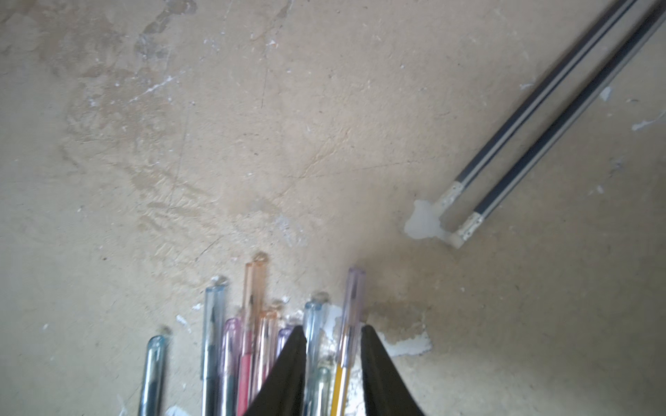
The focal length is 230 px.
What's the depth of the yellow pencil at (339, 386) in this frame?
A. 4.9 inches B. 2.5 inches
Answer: A
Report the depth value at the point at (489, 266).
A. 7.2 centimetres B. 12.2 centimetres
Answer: B
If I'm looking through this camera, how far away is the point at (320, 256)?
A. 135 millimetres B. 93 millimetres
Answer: A
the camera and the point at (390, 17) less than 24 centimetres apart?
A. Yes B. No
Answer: A
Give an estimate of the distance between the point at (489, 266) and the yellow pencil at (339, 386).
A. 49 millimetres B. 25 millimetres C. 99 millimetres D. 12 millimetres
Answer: C
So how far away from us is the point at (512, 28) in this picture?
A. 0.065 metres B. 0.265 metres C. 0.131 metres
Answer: C
